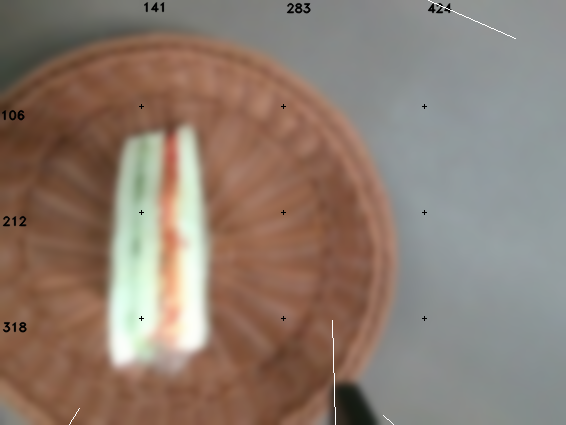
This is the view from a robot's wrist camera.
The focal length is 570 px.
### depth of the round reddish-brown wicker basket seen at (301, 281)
about 412 mm

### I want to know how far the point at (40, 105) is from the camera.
about 337 mm

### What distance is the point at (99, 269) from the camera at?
about 394 mm

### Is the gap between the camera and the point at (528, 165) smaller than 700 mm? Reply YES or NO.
YES

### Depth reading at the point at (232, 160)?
about 385 mm

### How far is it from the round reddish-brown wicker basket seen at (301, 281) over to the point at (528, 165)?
about 186 mm

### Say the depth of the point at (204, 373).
about 424 mm

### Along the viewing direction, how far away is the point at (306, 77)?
about 392 mm

